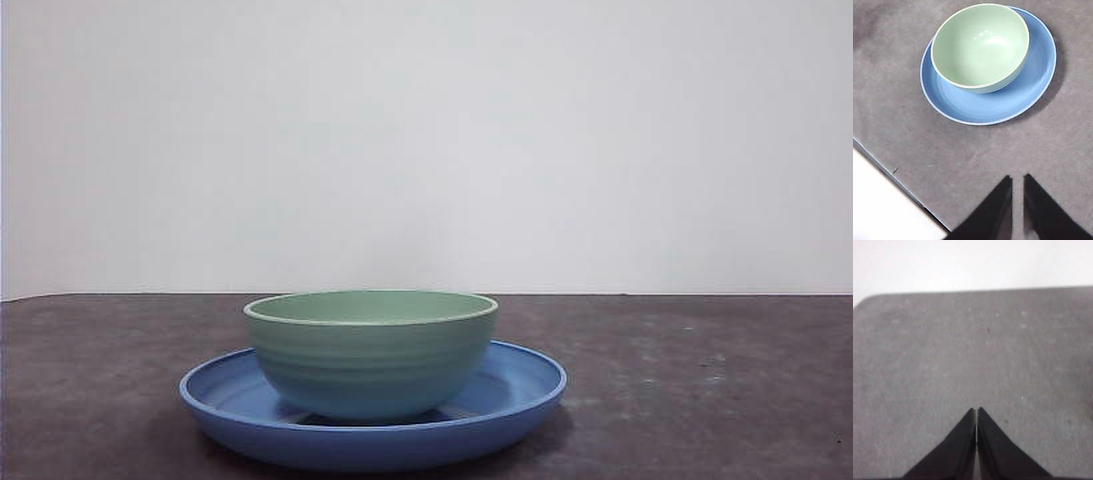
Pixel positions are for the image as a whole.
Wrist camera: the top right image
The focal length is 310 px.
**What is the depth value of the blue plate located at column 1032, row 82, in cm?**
about 42.7 centimeters

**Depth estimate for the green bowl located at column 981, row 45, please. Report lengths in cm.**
about 46.5 centimeters

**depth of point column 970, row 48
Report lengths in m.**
about 0.466 meters

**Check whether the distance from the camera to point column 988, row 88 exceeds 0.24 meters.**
yes

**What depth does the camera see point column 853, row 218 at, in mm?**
about 433 millimeters

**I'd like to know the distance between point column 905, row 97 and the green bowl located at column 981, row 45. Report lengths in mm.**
about 140 millimeters

